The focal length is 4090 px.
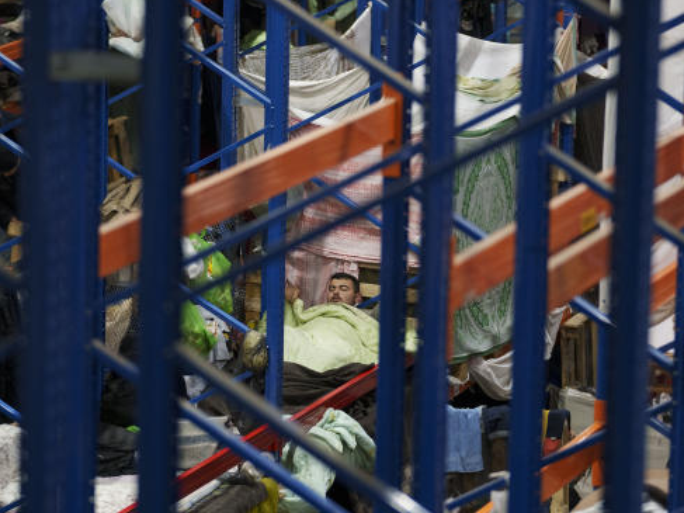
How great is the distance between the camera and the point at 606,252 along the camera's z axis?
11.1 m

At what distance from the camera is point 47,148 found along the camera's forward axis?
7.54m

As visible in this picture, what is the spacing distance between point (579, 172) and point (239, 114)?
17.1 metres

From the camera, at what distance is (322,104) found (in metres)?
26.4

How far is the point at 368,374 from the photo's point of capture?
915 inches

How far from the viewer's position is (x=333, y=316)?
79.9 ft

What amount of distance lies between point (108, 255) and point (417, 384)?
0.88 m

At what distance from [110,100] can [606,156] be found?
810cm

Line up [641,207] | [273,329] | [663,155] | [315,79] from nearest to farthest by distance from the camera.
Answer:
1. [641,207]
2. [663,155]
3. [273,329]
4. [315,79]

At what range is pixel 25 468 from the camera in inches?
305

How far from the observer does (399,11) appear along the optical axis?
37.5ft

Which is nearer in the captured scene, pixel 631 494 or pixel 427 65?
pixel 631 494

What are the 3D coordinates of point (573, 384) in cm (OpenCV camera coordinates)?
(147, 81, 2592)

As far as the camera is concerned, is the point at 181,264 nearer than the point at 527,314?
Yes

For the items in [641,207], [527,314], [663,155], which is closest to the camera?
[641,207]

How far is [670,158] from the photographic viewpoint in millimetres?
12646

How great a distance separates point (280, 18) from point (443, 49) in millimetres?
11302

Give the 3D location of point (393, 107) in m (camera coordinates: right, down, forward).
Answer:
(0.16, -0.45, 12.46)

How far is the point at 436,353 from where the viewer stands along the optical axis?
32.9 ft

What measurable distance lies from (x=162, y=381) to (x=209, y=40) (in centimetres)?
2527

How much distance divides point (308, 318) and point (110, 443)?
297 centimetres

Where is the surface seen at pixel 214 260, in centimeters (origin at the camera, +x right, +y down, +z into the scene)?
(-77, 3, 2454)
